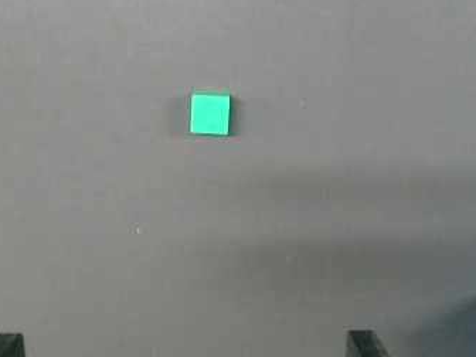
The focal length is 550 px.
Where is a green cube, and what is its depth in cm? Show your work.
Location: (210, 111)
Endpoints: (190, 114), (230, 114)
Apparent size = 230 - 190 = 40 px
Physical size: about 3.8 cm
Distance from the camera = focal length * physical size / apparent size = 550 * 3.8 / 40 = 52.2 cm
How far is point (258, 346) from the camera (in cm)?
59.9
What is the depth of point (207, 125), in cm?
52.2
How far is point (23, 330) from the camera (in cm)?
60.0
